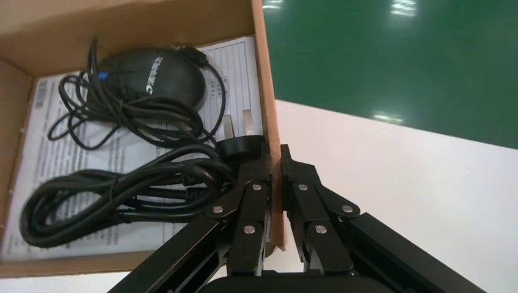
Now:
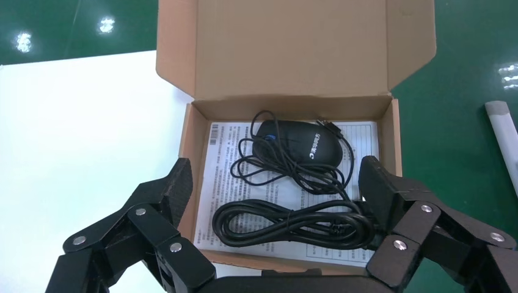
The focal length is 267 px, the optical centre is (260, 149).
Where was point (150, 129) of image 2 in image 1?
hidden
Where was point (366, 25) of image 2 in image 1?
out of view
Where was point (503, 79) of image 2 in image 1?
out of view
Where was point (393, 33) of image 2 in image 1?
out of view
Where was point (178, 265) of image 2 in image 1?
on the gripper
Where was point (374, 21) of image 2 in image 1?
out of view
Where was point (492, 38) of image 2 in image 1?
out of view
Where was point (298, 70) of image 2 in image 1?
out of view
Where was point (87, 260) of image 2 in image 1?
on the gripper
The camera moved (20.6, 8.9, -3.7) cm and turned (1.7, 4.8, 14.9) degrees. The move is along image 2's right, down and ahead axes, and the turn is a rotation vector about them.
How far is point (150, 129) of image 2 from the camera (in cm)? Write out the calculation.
Same point in image 1: hidden, so can't triangulate
Depth by eye ≈ 39.8 cm
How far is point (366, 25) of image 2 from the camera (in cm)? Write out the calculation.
Same point in image 1: out of view, so can't triangulate
Depth by eye ≈ 27.4 cm
